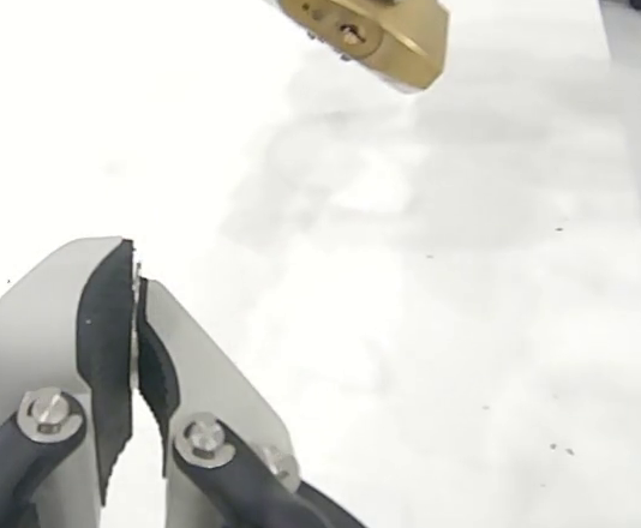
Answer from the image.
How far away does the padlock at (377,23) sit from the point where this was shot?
24.5 cm.
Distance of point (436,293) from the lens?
38.1 cm.
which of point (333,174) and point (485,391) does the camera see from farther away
Point (333,174).
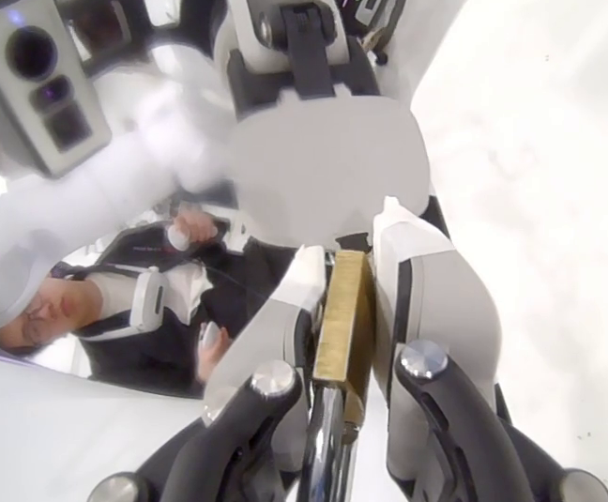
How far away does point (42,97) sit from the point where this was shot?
17.3 cm.
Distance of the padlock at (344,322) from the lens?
9.5 cm.
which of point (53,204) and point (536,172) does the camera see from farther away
Point (53,204).
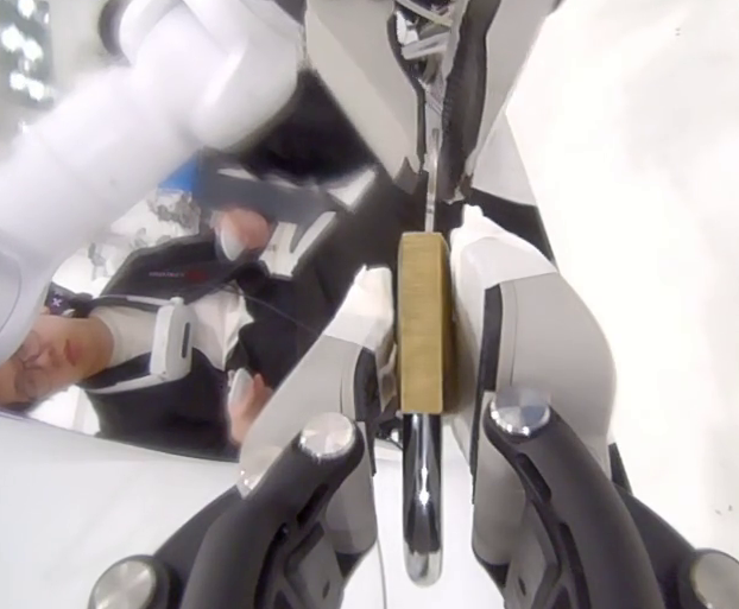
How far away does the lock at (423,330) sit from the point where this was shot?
10.3 cm.
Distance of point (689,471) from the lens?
31.7 cm.
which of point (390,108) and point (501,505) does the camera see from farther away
Point (390,108).
